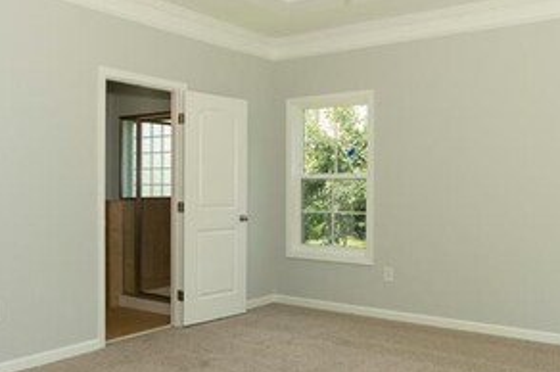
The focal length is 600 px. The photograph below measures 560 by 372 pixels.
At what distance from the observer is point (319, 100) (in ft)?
18.9

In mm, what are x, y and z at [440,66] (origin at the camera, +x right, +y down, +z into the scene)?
(1363, -1011, 4946)

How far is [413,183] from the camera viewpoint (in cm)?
510

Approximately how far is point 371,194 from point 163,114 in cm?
273

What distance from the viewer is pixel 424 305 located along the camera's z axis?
502 centimetres

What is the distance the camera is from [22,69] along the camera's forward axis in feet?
13.4

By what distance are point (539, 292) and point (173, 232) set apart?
9.85 ft

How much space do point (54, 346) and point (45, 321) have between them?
197 mm

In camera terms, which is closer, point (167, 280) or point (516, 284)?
point (516, 284)

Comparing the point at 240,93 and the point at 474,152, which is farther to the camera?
the point at 240,93

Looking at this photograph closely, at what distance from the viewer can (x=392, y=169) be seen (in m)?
5.23

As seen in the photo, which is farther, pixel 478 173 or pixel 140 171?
pixel 140 171

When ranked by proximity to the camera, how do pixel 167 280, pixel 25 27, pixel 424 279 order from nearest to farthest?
pixel 25 27 < pixel 424 279 < pixel 167 280

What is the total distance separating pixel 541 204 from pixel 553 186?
0.51 feet

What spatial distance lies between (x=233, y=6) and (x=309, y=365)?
287 cm

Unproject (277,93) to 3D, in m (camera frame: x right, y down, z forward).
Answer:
(-0.01, -0.93, 6.04)

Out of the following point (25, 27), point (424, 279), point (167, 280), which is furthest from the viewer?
point (167, 280)

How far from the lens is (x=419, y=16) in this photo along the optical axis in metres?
4.99

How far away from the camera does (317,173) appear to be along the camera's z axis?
19.3ft

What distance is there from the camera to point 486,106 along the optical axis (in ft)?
15.4

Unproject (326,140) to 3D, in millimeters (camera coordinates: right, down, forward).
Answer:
(477, -439, 5824)

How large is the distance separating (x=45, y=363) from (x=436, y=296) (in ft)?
9.85

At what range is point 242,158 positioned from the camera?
222 inches
